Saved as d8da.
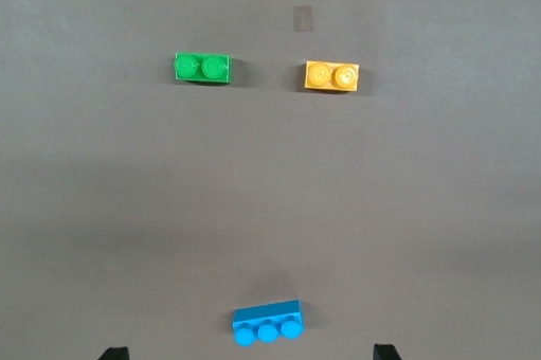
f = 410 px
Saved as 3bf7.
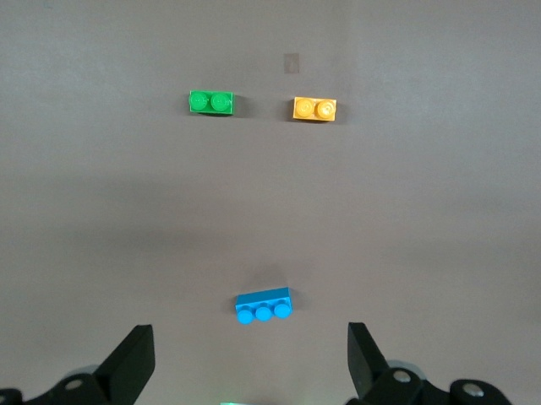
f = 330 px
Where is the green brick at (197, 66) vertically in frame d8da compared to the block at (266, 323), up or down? Up.
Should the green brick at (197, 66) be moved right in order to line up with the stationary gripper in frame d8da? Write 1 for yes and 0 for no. 1
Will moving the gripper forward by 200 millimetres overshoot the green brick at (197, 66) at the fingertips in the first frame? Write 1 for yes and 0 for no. 0
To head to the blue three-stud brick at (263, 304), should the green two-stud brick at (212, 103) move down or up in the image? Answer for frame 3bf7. Down.
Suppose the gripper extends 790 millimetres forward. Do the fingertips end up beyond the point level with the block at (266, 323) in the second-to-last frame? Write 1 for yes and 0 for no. 1
